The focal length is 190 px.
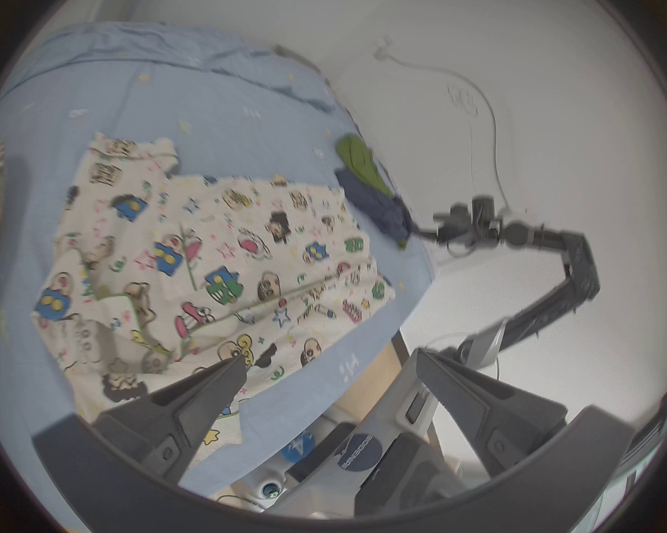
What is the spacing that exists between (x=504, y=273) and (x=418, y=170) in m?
0.643

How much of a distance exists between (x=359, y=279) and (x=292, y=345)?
20.8 centimetres

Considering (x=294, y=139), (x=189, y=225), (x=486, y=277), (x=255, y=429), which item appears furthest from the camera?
(x=486, y=277)

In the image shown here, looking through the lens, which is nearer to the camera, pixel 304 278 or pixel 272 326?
pixel 272 326

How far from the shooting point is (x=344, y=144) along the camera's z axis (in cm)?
60.5

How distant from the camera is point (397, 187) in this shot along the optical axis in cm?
93.0

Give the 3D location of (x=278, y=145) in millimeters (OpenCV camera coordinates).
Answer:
(-136, -299, 404)

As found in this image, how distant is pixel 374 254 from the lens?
508mm

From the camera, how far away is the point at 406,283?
58.0 centimetres

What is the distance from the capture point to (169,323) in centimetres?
15.3

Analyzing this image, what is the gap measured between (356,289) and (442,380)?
310mm

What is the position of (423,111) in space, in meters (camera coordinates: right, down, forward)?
(0.464, -0.793, 0.730)

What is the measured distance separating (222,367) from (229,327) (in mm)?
142

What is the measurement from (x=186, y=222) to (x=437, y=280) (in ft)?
3.299

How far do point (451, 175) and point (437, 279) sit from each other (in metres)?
0.516

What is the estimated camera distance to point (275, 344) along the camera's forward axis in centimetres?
22.6

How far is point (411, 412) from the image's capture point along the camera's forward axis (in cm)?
31.9

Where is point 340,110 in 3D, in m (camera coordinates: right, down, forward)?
(0.041, -0.891, 0.876)

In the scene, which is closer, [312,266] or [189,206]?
[189,206]

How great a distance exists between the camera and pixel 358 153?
1.991ft

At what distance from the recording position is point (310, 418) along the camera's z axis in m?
0.224

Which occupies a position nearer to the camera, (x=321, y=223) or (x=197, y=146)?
(x=197, y=146)

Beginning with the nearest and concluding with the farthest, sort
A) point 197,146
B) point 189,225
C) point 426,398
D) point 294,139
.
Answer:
point 189,225 → point 197,146 → point 426,398 → point 294,139
